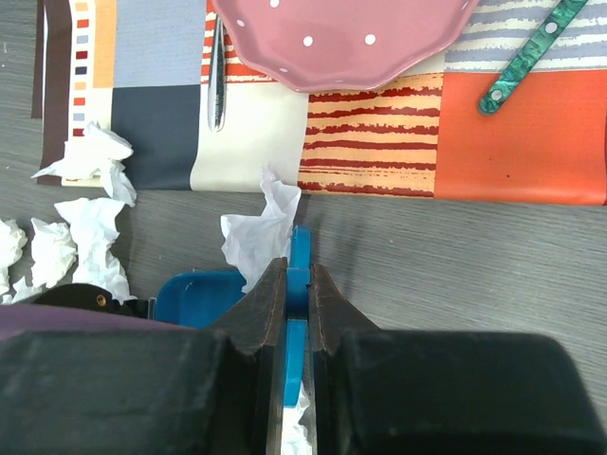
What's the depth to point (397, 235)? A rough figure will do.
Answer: 25 centimeters
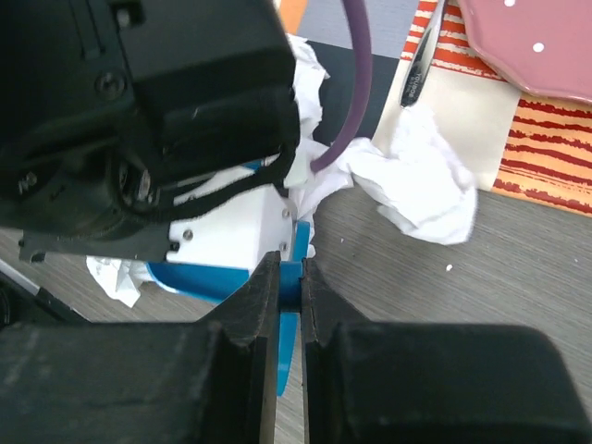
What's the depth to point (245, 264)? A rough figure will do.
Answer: 20 centimeters
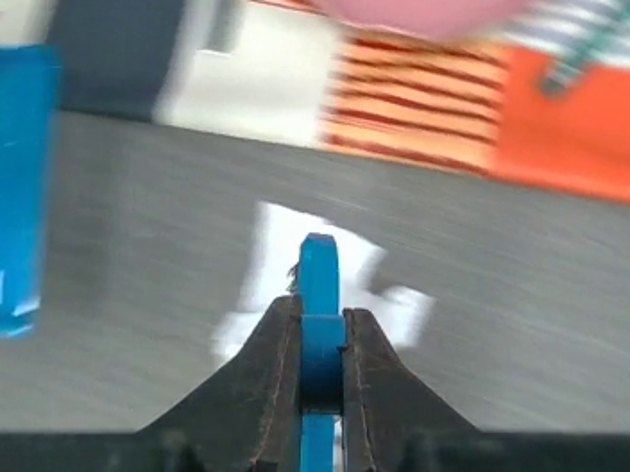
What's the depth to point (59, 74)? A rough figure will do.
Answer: 42 centimeters
